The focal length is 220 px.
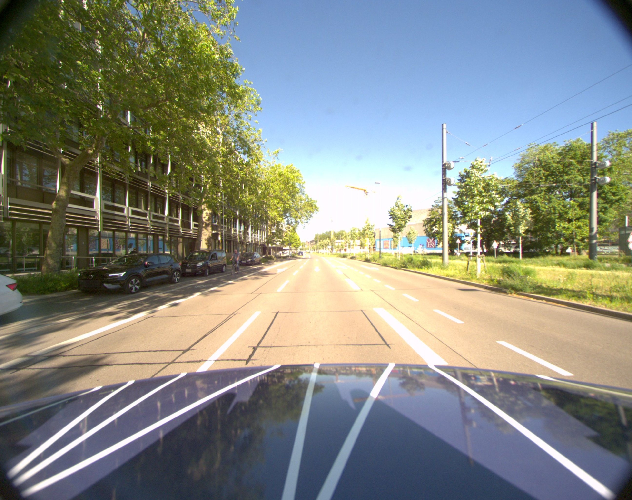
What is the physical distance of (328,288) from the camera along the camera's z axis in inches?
380

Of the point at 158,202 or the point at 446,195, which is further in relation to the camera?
the point at 158,202

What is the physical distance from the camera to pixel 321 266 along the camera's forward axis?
22.0 m

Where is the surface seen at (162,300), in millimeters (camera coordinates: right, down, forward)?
(-5924, 1811, 8468)

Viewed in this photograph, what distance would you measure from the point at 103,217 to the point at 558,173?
54.0m

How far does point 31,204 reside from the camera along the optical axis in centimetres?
1248

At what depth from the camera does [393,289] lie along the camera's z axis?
8.99 m

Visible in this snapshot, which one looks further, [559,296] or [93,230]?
[93,230]

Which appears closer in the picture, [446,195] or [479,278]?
[479,278]

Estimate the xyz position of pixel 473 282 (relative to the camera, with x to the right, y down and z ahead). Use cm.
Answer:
(652, 124, 929)

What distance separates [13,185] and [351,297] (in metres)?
19.8

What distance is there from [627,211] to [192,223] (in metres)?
63.2

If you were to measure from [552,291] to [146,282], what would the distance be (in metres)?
15.6

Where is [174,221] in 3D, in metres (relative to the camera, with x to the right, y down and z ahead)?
(-17.30, -3.82, 27.00)

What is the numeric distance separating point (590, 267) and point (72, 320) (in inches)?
945

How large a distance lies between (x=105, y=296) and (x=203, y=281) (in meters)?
4.55

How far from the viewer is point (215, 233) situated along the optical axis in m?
32.3

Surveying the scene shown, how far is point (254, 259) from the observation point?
26.0m

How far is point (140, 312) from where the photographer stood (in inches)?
263

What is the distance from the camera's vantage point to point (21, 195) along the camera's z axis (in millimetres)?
12817

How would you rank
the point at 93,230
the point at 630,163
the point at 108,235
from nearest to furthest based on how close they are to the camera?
the point at 93,230 < the point at 108,235 < the point at 630,163

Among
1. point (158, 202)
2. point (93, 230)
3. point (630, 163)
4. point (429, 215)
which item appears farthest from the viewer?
point (429, 215)

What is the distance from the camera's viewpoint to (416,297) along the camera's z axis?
7641 mm
